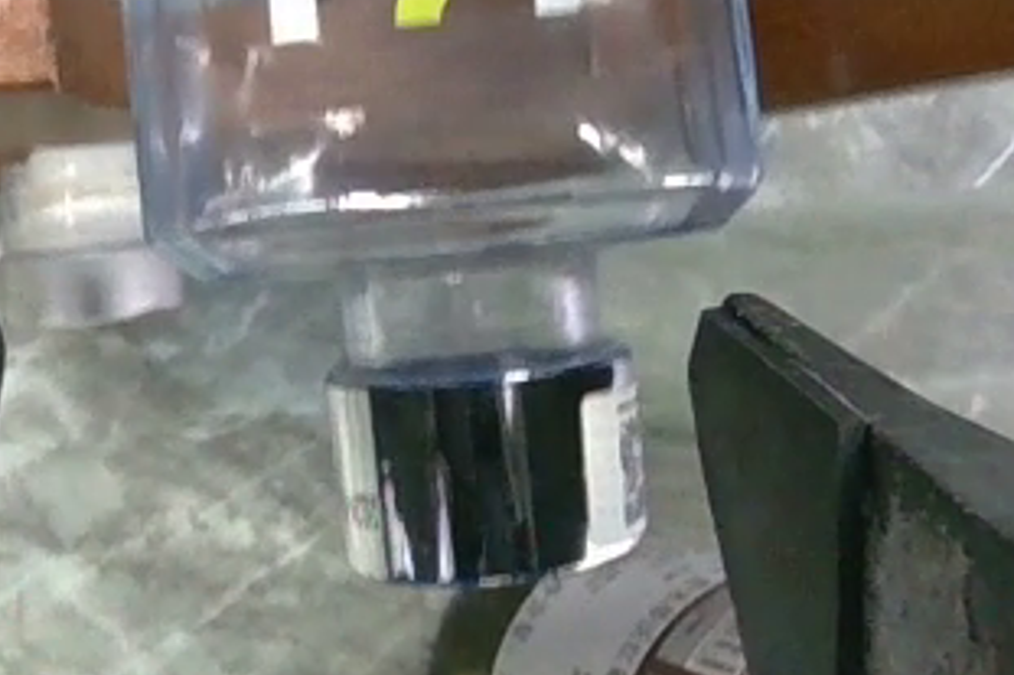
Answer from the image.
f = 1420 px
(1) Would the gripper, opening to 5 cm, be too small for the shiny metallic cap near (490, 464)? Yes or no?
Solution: No
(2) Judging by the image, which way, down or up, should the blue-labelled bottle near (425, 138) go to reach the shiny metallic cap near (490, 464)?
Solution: Down
